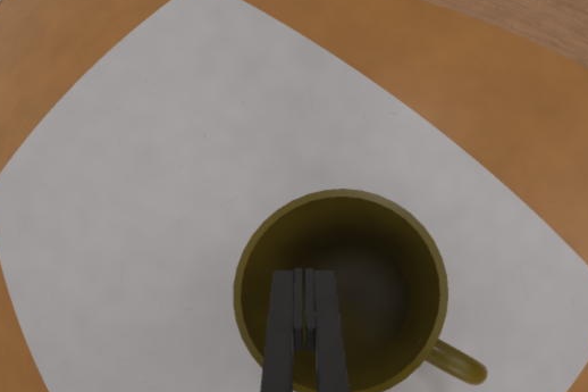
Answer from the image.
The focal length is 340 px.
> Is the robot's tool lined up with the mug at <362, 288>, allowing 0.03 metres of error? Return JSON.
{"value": false}
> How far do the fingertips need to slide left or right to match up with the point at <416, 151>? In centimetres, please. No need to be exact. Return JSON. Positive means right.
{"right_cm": 7}
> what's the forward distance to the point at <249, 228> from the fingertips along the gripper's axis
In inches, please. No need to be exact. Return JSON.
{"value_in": 4}
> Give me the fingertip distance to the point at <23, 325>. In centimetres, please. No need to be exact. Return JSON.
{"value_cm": 29}
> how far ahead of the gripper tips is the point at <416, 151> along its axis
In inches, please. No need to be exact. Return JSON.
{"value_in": 5}
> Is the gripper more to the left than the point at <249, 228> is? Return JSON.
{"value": false}
